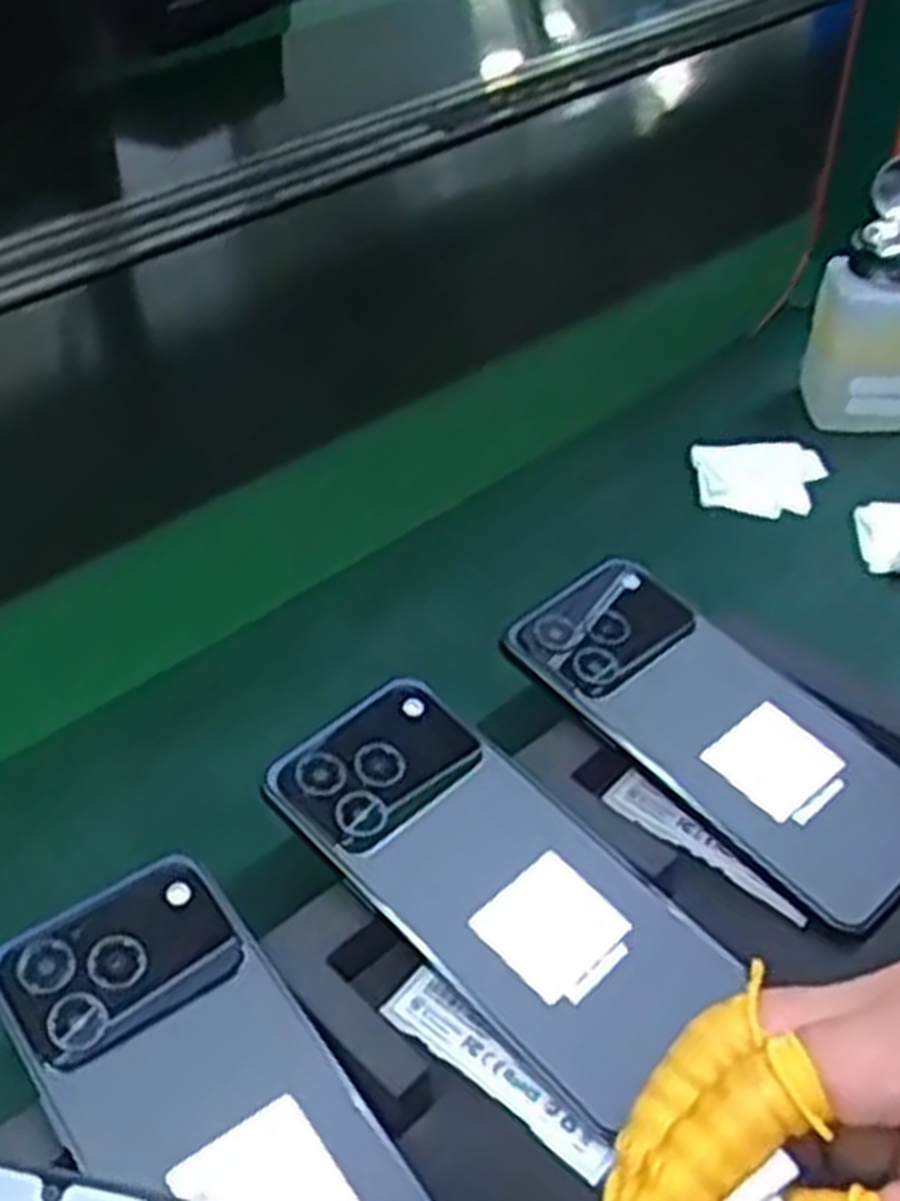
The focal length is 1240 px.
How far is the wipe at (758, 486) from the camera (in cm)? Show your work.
Edge pixels: (695, 480), (827, 476)
Actual span ~ 6.8 cm
Apparent span = sqrt((827 - 695)**2 + (480 - 476)**2) = 132 px
Depth = focal length * actual span / apparent span = 1240 * 6.8 / 132 = 63.9 cm
